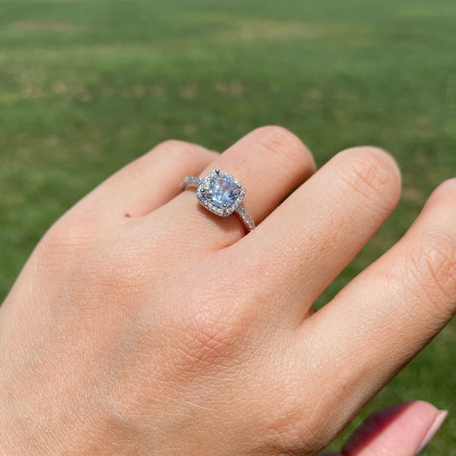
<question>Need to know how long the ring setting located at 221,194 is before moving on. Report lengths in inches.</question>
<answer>The maximum extent of the ring setting located at 221,194 is roughly 0.7 in.</answer>
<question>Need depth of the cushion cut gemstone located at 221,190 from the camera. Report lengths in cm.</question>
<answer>The camera sees the cushion cut gemstone located at 221,190 at a depth of 18.1 cm.</answer>
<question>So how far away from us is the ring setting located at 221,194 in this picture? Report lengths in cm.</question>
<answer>The ring setting located at 221,194 lies at roughly 18.0 cm from the camera.</answer>
